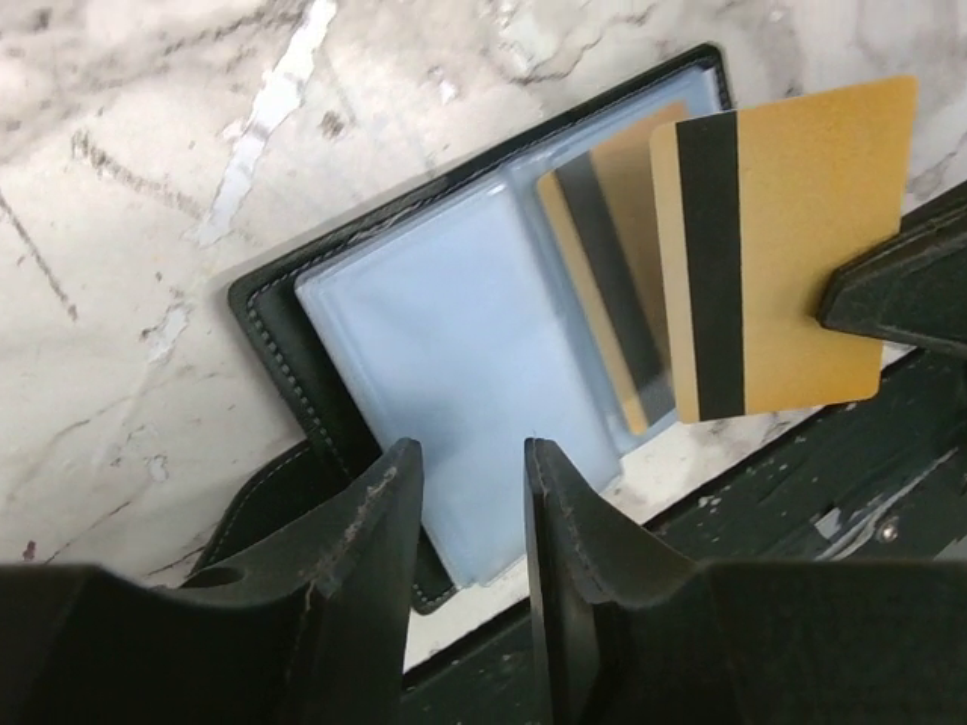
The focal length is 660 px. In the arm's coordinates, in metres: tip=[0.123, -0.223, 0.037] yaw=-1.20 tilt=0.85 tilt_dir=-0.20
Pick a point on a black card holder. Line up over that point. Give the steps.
Black card holder: pixel (268, 310)
Spot straight below the gripper: (438, 432)
Gap right in the image ≈ -0.039 m
Gap up in the image ≈ 0.033 m
Image right, in the arm's axes = (cos(yaw), sin(yaw)) = (cos(-1.20), sin(-1.20)) = (0.362, -0.932)
Image up, in the arm's axes = (-sin(yaw), cos(yaw)) = (0.932, 0.362)
Move = gap right × image right + gap up × image up = -0.039 × (0.362, -0.932) + 0.033 × (0.932, 0.362) = (0.017, 0.048) m
Goal = tip + move = (0.123, -0.223) + (0.017, 0.048) = (0.140, -0.175) m
Distance to move = √(0.017² + 0.048²) = 0.051 m
Lined up already (within 0.02 m)? 0.051 ≥ 0.02, so no
